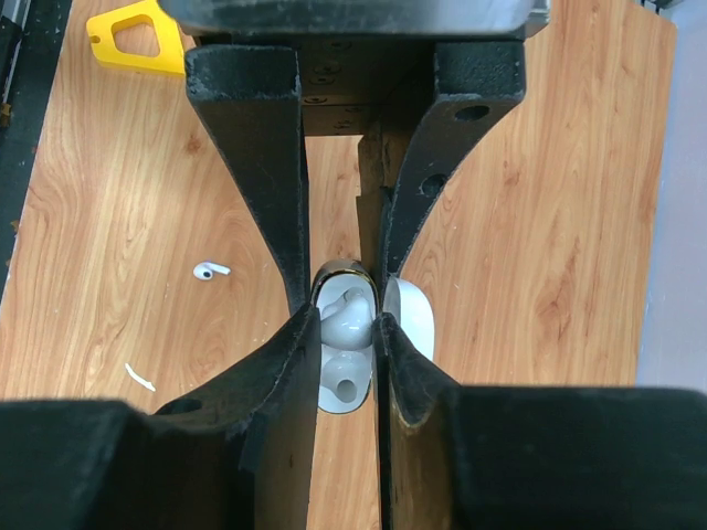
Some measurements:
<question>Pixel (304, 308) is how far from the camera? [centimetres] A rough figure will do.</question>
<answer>Pixel (304, 308) sits about 15 cm away.</answer>
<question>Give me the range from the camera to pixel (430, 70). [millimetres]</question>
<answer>It's roughly 98 mm from the lens.</answer>
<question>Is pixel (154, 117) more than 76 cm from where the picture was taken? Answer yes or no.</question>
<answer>no</answer>
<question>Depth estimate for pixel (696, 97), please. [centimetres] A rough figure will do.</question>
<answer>61 cm or so.</answer>
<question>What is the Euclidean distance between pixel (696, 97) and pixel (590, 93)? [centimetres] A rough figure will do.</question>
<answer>Roughly 15 cm in a straight line.</answer>
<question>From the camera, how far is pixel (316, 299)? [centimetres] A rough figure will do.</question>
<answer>Roughly 16 cm from the viewpoint.</answer>
